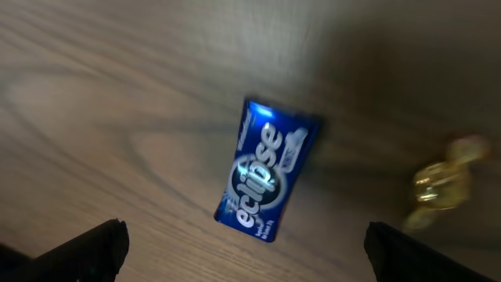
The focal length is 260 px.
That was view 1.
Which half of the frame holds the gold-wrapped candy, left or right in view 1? right
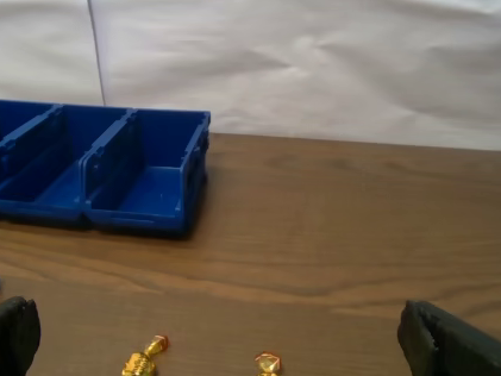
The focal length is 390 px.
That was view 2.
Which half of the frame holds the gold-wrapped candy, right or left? left
